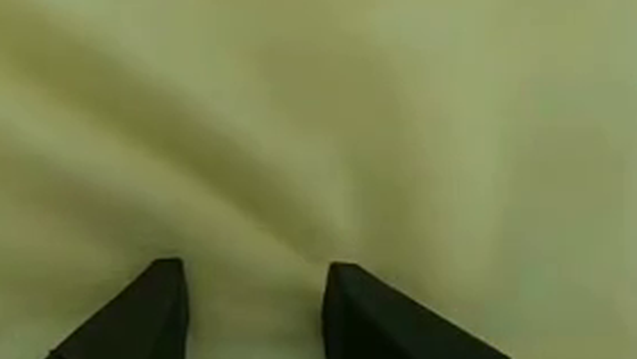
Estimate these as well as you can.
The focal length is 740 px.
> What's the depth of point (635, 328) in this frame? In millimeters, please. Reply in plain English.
About 123mm.
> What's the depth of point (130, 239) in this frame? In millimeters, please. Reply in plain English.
About 101mm.
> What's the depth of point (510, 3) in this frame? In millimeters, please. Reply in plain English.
About 129mm.
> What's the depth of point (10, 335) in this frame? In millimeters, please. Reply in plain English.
About 93mm.
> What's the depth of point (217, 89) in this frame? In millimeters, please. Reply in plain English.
About 107mm.
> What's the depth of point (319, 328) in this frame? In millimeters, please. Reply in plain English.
About 110mm.
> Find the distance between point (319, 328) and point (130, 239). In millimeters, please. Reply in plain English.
That's roughly 31mm.
